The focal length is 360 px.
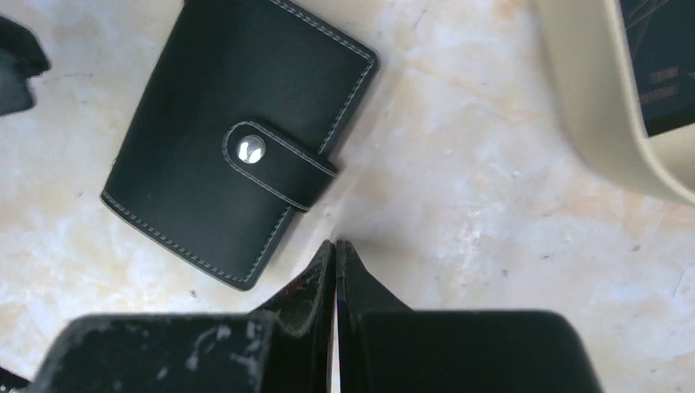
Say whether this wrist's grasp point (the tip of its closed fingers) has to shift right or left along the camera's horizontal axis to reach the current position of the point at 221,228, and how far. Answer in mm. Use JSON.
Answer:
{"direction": "left", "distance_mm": 46}

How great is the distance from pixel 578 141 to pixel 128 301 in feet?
0.673

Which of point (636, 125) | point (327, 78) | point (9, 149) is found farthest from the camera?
point (9, 149)

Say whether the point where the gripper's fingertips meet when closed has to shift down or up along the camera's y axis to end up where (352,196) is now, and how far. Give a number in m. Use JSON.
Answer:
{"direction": "up", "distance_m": 0.022}

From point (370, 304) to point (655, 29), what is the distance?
126 millimetres

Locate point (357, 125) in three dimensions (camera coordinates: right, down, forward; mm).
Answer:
(4, -30, 144)

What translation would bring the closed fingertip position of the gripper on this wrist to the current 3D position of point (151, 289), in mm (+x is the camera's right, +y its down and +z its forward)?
(-89, 22, 17)

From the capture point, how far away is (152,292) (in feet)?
0.547

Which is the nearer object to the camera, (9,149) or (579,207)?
(579,207)

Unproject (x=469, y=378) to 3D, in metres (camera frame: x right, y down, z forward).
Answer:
(0.010, 0.015, 0.030)

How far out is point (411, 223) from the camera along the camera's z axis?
147 mm

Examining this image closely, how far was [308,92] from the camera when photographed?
12.8 centimetres

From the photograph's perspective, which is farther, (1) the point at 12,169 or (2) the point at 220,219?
(1) the point at 12,169

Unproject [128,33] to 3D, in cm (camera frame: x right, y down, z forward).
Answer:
(-9.3, -7.0, 14.9)

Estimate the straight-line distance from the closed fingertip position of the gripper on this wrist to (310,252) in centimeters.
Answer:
1.4

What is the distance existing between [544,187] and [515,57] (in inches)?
2.03

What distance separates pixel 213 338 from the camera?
1.27 inches

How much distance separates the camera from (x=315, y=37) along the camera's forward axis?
0.409ft

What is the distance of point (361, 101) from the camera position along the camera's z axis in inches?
5.59

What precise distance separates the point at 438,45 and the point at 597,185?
3.24 inches

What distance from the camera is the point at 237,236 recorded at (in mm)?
141

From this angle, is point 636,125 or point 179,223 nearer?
point 636,125

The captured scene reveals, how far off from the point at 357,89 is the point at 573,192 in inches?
3.67

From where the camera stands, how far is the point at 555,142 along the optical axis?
0.445ft

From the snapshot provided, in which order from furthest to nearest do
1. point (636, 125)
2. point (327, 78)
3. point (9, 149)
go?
point (9, 149) → point (327, 78) → point (636, 125)

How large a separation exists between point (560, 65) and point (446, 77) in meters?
0.038

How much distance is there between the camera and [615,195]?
0.136 metres
